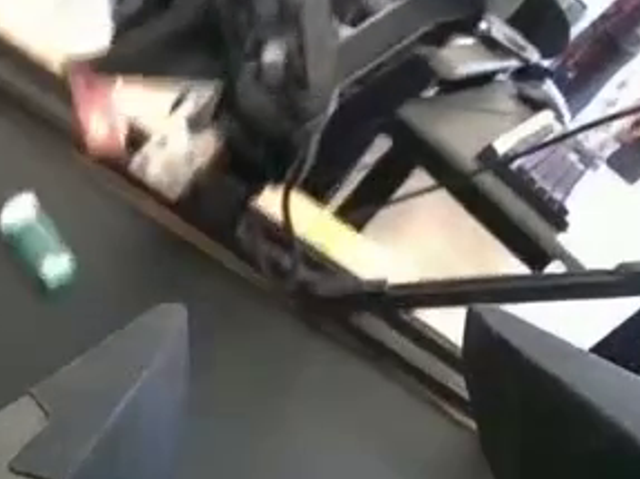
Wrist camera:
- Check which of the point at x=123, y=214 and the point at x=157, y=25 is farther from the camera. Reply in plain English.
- The point at x=123, y=214 is further away.
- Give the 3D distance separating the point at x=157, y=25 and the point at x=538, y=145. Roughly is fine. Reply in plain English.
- The distance is about 89 cm.
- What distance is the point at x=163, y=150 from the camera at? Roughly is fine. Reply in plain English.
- Somewhere near 66 cm.
